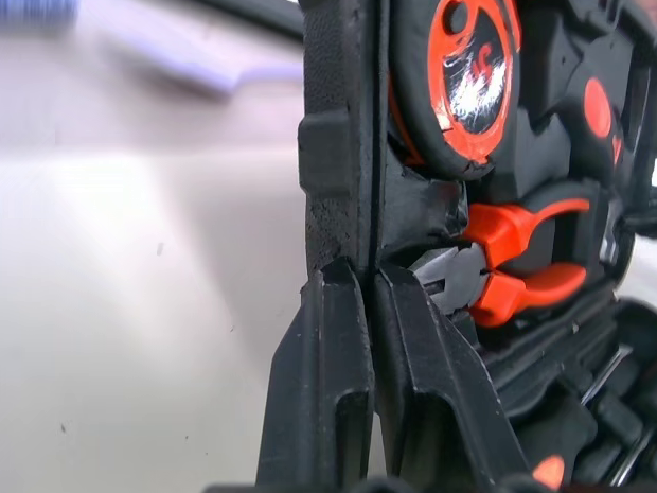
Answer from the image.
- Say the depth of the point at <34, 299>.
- 12.6 cm.
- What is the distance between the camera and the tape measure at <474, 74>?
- I'd estimate 11.1 cm.
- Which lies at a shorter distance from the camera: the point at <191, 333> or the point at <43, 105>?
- The point at <191, 333> is nearer.
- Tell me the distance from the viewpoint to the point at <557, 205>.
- That's 15.0 cm.
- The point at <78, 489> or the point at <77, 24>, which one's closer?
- Pretty sure it's the point at <78, 489>.
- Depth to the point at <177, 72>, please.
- Maybe 26.4 cm.
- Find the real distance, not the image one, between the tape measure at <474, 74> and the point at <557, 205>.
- Just about 6.6 cm.
